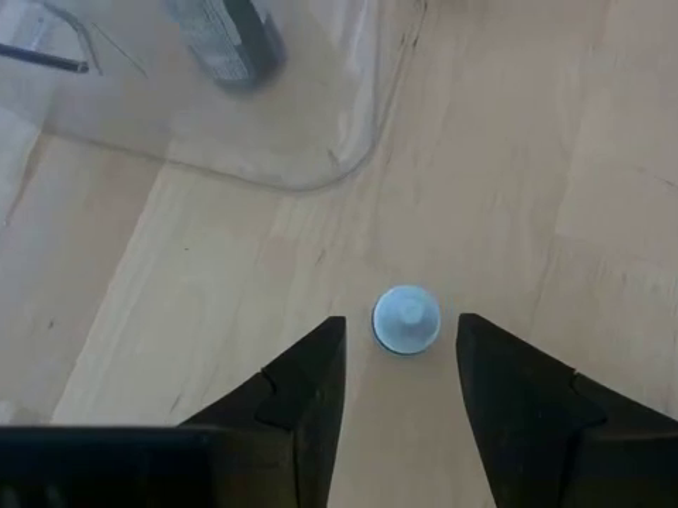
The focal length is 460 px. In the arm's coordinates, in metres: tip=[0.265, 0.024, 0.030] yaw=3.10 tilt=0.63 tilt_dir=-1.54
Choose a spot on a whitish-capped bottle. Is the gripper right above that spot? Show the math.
Whitish-capped bottle: pixel (406, 318)
Where the gripper would land: (402, 350)
Offset right in the image ≈ 0.002 m
Offset up in the image ≈ 0.010 m
Image right, in the arm's axes = (cos(yaw), sin(yaw)) = (cos(3.10), sin(3.10)) = (-0.999, 0.042)
Image up, in the arm's axes = (-sin(yaw), cos(yaw)) = (-0.042, -0.999)
Move = offset right × image right + offset up × image up = 0.002 × (-0.999, 0.042) + 0.010 × (-0.042, -0.999) = (-0.002, -0.010) m
New position = tip + move = (0.265, 0.024) + (-0.002, -0.010) = (0.263, 0.014) m
Length of the move = √((-0.002)² + (-0.010)²) = 0.010 m
Lined up (within 0.02 m)? 0.010 < 0.02, so yes
